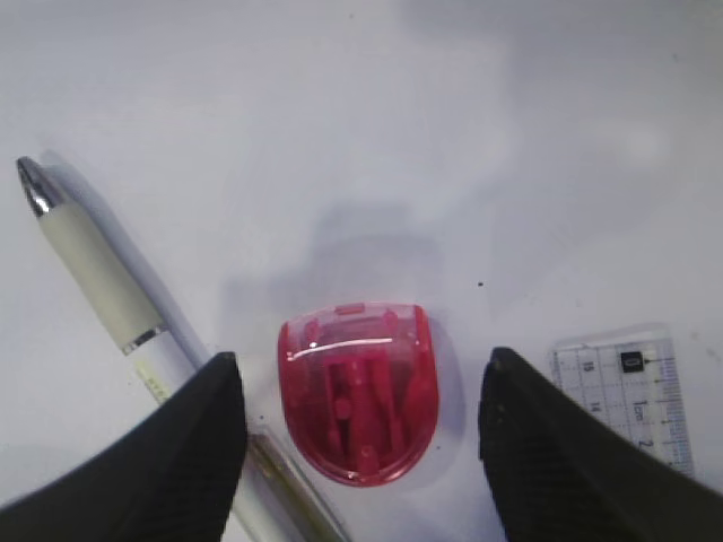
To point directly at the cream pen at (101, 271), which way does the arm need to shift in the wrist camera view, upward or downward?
up
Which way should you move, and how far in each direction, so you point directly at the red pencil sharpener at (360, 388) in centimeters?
0 to the right, then 1 down
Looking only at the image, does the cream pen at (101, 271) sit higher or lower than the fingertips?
higher
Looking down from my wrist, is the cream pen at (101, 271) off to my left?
yes
